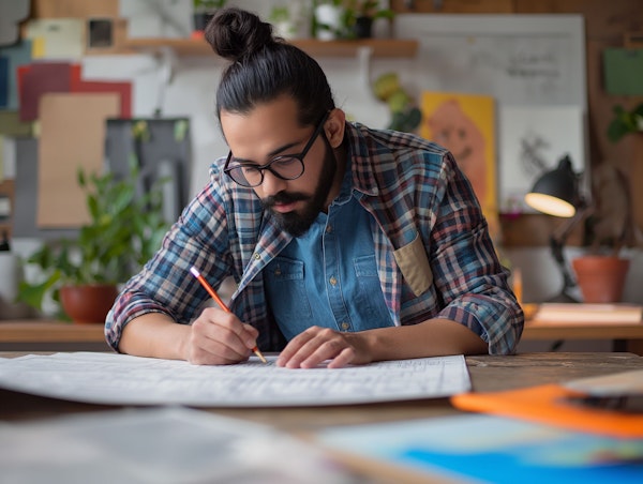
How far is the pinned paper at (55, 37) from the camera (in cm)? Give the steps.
Edges: (25, 36), (85, 36)
Actual span ≈ 23.9 cm
Span in the image = 85 - 25 = 60 px
Focal length ≈ 730 px
Depth = focal length · actual span / span in the image = 730 · 23.9 / 60 = 290.8 cm
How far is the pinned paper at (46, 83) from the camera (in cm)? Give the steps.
Edges: (34, 63), (34, 120)
Actual span ≈ 22.5 cm
Span in the image = 120 - 63 = 57 px
Depth = focal length · actual span / span in the image = 730 · 22.5 / 57 = 288.2 cm
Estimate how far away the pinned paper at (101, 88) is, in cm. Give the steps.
Edges: (70, 80), (131, 101)
Actual span ≈ 25.6 cm
Span in the image = √((131 - 70)² + (101 - 80)²) = 65 px
Depth = focal length · actual span / span in the image = 730 · 25.6 / 65 = 287.5 cm
